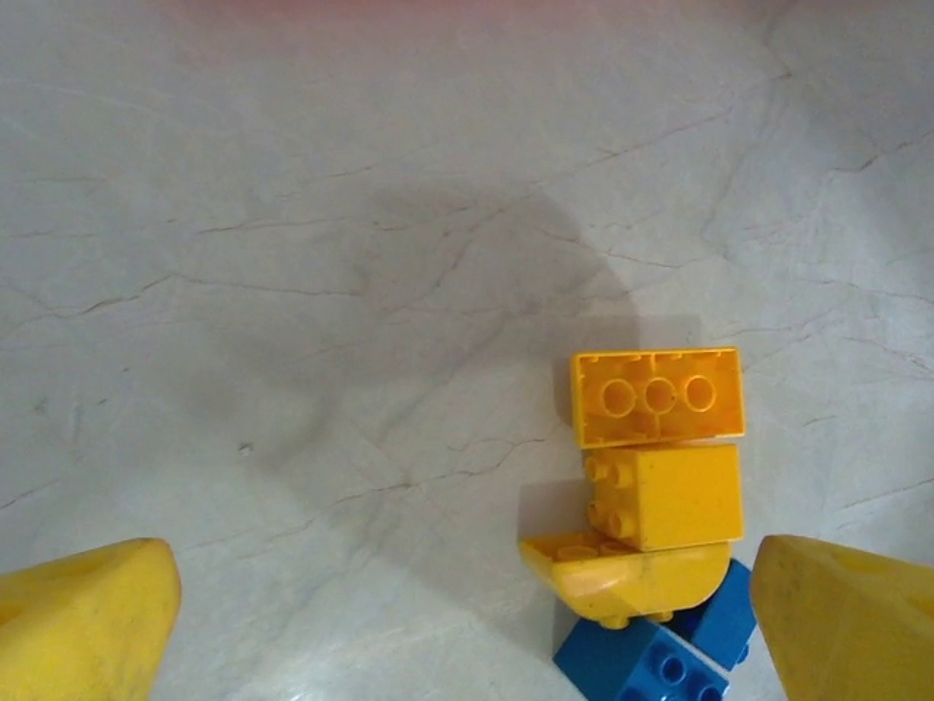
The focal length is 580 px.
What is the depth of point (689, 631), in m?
0.185
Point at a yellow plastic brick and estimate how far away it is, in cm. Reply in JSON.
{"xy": [634, 397], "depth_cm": 19.6}
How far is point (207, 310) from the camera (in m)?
0.185
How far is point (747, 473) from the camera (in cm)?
22.8
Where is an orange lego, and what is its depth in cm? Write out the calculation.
Location: (663, 497)
Endpoints: (591, 501), (740, 494)
Span in pixels = √((740 - 591)² + (501 - 494)²) = 149 px
Physical span ≈ 4.9 cm
Depth = focal length · physical span / span in pixels = 580 · 4.9 / 149 = 19.1 cm
